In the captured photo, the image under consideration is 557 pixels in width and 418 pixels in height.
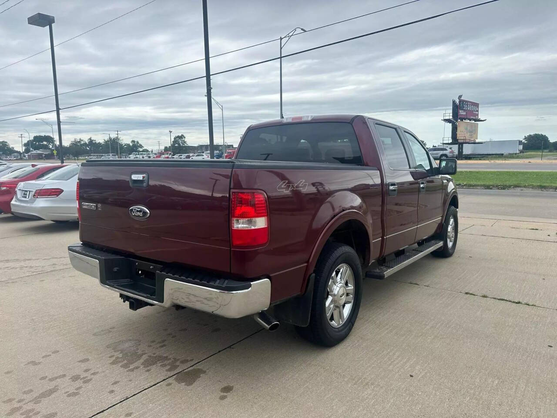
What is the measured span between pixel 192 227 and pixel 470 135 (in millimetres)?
74568

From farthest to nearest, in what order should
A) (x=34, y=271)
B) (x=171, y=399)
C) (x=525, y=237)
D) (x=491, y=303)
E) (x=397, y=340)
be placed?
1. (x=525, y=237)
2. (x=34, y=271)
3. (x=491, y=303)
4. (x=397, y=340)
5. (x=171, y=399)

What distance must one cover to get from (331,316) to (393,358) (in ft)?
1.90

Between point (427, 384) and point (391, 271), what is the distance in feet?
4.93

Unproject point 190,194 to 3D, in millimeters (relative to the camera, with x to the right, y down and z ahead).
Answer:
(-602, -100, 2865)

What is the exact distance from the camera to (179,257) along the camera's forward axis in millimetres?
3002

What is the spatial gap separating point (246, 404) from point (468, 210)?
34.1ft

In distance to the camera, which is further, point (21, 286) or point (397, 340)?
point (21, 286)

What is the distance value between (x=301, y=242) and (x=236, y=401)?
3.77 feet

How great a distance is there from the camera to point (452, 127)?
215 ft

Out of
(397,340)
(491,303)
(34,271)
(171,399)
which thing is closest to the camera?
(171,399)

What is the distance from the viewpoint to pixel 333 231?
3379 mm

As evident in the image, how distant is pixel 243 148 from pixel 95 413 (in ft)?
10.4

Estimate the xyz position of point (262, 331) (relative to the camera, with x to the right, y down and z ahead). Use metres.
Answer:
(-0.15, 1.13, 3.88)

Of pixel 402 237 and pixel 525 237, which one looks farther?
pixel 525 237

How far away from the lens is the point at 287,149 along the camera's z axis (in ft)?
15.0

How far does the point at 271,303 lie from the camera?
290 cm

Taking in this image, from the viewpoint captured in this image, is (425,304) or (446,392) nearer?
(446,392)

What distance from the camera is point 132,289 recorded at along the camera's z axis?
331 centimetres

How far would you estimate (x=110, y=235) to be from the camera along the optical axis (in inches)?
139

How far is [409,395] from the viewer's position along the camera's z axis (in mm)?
2791

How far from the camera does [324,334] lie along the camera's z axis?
10.9 feet

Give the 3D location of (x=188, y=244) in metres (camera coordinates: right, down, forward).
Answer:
(-0.63, 0.24, 2.93)
